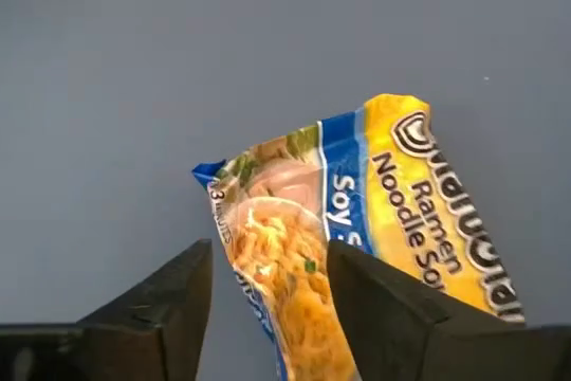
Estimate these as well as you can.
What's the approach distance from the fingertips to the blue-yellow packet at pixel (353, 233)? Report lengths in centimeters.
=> 2.3 centimetres
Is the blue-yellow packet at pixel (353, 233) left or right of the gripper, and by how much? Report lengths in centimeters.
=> right 3.4 centimetres
